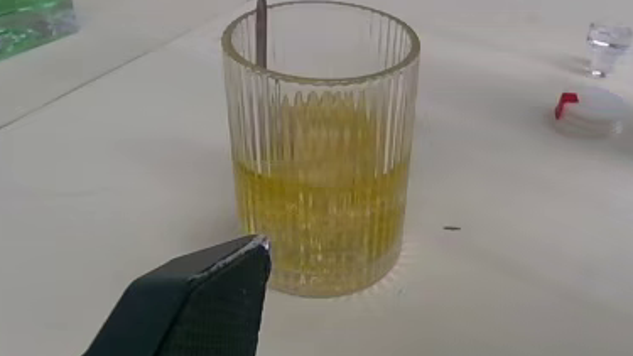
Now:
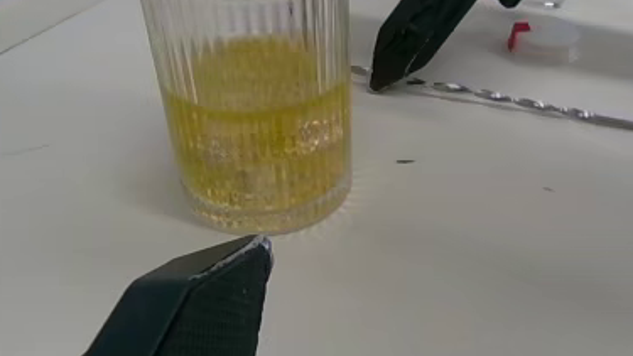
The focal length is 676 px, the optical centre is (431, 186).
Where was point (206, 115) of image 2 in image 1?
[275, 182]
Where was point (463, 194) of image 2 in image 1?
[508, 268]
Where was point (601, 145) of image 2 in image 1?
out of view
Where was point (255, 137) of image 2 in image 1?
[319, 206]
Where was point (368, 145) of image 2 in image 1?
[418, 211]
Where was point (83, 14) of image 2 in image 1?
[151, 54]
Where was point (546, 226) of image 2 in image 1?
[586, 308]
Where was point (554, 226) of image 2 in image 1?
[595, 308]
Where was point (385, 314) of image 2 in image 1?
out of view
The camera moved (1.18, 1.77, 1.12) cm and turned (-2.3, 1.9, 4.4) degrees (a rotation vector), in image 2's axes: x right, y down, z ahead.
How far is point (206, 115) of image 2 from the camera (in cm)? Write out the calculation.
Same point in image 1: (275, 182)
Lens distortion: small
With the camera's turn undone = (275, 182) rotated by (2.3, -1.9, -4.4) degrees = (250, 168)
Parallax in y = 168 - 115 = 53 px
Pixels from centre = 168 - 186 = -18 px
Depth = (focal length × move down - pixels from centre × move ahead) / parallax = (676 × 1.77 - (-18) × 1.12) / 53 = (1196.52 - (-20.16)) / 53 = 1216.68 / 53 = 23.0 cm
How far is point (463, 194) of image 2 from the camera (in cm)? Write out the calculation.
Same point in image 1: (508, 268)
Lens distortion: small
With the camera's turn undone = (508, 268) rotated by (2.3, -1.9, -4.4) degrees = (490, 235)
Parallax in y = 235 - 194 = 41 px
Pixels from centre = 235 - 186 = 49 px
Depth = (focal length × move down - pixels from centre × move ahead) / parallax = (676 × 1.77 - 49 × 1.12) / 41 = (1196.52 - 54.88) / 41 = 1141.64 / 41 = 27.8 cm
